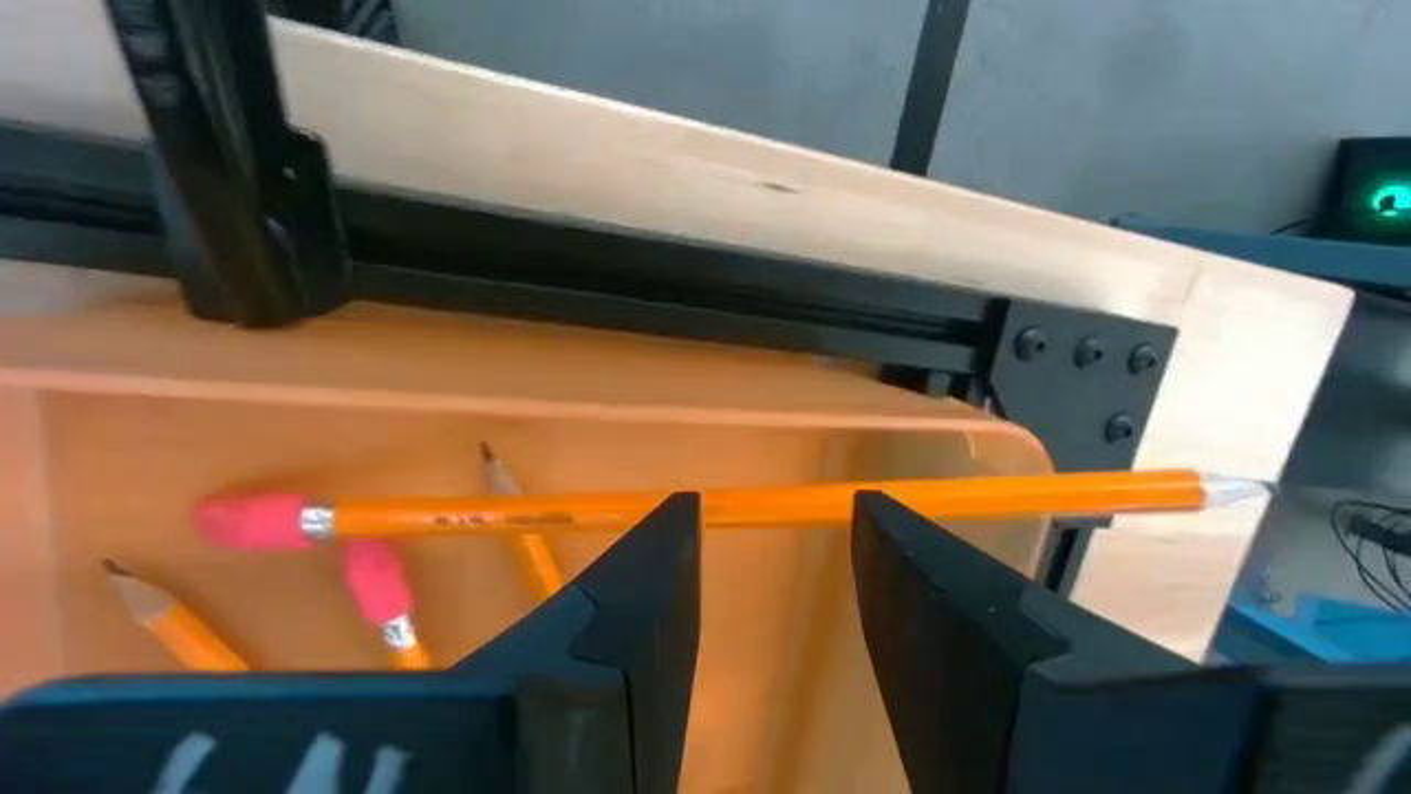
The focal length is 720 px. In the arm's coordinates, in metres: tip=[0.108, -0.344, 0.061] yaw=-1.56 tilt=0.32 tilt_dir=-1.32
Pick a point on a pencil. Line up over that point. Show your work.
Pencil: pixel (728, 508)
Where the gripper would land: (673, 395)
Offset right in the picture ≈ -0.002 m
Offset up in the picture ≈ -0.008 m
Picture right, in the arm's axes = (cos(yaw), sin(yaw)) = (cos(-1.56), sin(-1.56)) = (0.011, -1.000)
Picture up, in the arm's axes = (-sin(yaw), cos(yaw)) = (1.000, 0.011)
Move = offset right × picture right + offset up × picture up = -0.002 × (0.011, -1.000) + (-0.008) × (1.000, 0.011) = (-0.008, 0.002) m
New position = tip + move = (0.108, -0.344) + (-0.008, 0.002) = (0.100, -0.342) m
Distance to move = √((-0.008)² + 0.002²) = 0.008 m
Lined up before the move (within 0.02 m)? 0.008 < 0.02, so yes
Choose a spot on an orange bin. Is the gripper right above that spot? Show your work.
Orange bin: pixel (91, 477)
Where the gripper would land: (673, 395)
Offset right in the picture ≈ -0.117 m
Offset up in the picture ≈ -0.006 m
Picture right, in the arm's axes = (cos(yaw), sin(yaw)) = (cos(-1.56), sin(-1.56)) = (0.011, -1.000)
Picture up, in the arm's axes = (-sin(yaw), cos(yaw)) = (1.000, 0.011)
Move = offset right × picture right + offset up × picture up = -0.117 × (0.011, -1.000) + (-0.006) × (1.000, 0.011) = (-0.007, 0.117) m
New position = tip + move = (0.108, -0.344) + (-0.007, 0.117) = (0.101, -0.227) m
Distance to move = √((-0.007)² + 0.117²) = 0.117 m
Lined up (within 0.02 m)? 0.117 ≥ 0.02, so no
